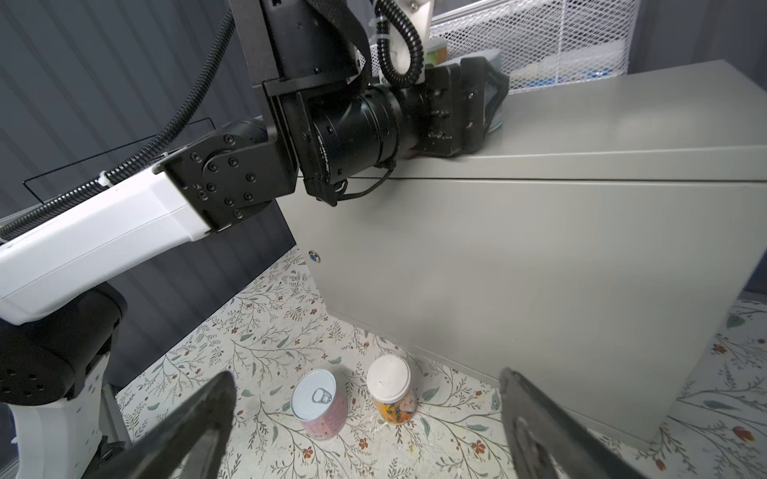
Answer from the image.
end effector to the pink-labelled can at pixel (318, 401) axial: 19.7 centimetres
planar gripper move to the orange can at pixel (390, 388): Right: 3.2 centimetres / down: 26.9 centimetres
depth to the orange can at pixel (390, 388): 38.2 centimetres
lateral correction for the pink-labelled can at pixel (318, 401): Left: 7.5 centimetres
